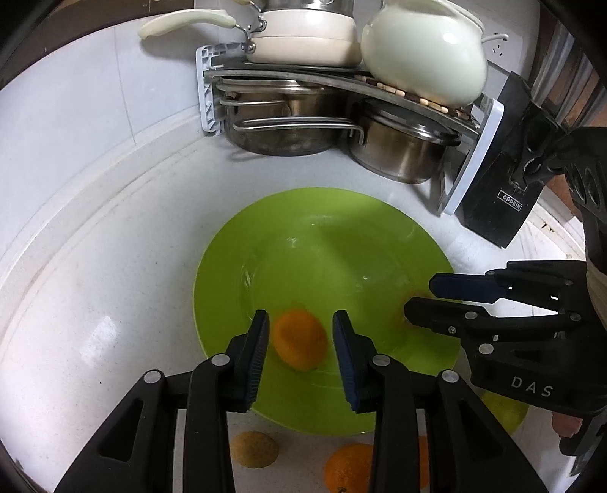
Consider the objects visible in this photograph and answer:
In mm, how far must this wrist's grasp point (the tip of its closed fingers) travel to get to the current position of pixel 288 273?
64

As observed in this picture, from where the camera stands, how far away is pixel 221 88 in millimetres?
240

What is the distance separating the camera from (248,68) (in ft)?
0.733

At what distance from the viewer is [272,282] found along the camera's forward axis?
184 millimetres

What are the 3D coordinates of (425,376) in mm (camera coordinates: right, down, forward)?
(47, 45, 71)

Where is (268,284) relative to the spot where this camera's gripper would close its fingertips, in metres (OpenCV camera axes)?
(-0.026, -0.014, 0.052)

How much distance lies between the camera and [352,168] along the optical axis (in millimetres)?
310

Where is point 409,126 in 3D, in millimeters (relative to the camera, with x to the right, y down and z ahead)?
(133, -161, 232)

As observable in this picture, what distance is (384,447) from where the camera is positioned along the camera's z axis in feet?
0.132

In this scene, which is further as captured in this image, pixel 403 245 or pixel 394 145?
pixel 394 145

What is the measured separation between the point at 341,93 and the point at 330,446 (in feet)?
1.243

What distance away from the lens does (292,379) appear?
13.5 centimetres

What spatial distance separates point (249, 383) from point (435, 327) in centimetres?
10.0

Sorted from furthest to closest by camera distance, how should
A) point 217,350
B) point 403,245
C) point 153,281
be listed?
point 403,245 → point 153,281 → point 217,350

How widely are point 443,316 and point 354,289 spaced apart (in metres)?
0.085

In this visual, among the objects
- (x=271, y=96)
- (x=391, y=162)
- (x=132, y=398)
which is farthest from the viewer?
(x=391, y=162)

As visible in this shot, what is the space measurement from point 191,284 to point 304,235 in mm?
111

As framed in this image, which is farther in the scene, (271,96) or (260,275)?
(271,96)

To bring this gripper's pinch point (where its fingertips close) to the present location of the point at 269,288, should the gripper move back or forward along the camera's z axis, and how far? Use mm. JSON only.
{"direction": "forward", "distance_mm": 50}

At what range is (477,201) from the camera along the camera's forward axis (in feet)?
0.753

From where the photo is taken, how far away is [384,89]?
0.190 metres

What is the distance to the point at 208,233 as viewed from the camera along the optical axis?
218 mm

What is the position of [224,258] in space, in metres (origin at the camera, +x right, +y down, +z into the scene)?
(-0.062, 0.000, 0.180)

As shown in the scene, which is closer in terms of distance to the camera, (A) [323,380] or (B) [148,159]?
(A) [323,380]

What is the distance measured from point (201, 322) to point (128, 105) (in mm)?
314

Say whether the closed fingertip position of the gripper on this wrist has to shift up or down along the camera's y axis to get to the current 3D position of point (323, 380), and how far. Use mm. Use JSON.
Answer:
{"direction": "down", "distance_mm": 46}

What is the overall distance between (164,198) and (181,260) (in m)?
0.111
